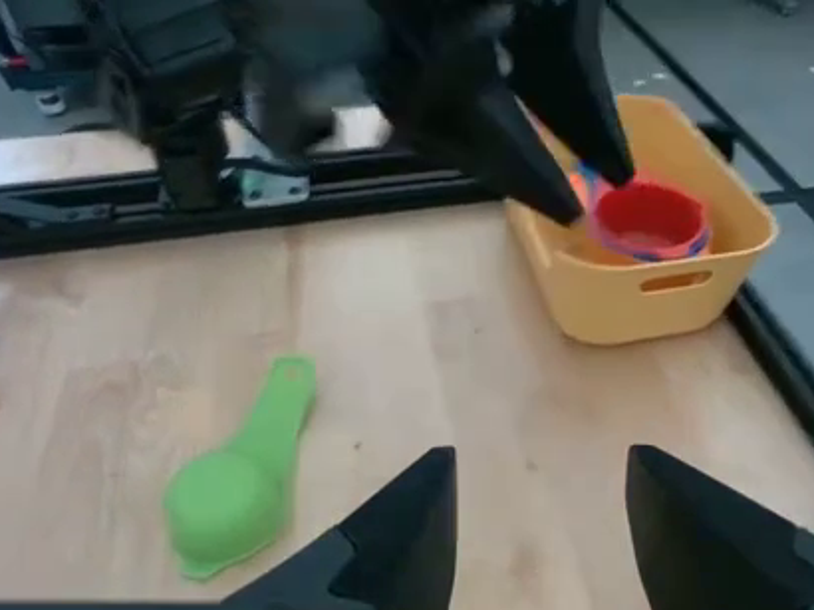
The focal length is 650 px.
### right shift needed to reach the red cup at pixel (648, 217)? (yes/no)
Yes

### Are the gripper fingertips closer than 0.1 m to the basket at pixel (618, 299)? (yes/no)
No

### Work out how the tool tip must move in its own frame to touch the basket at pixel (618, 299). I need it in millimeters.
Move 74 mm to the right, 44 mm down and 280 mm forward.

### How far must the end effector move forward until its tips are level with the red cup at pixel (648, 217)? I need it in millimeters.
Looks like 352 mm.

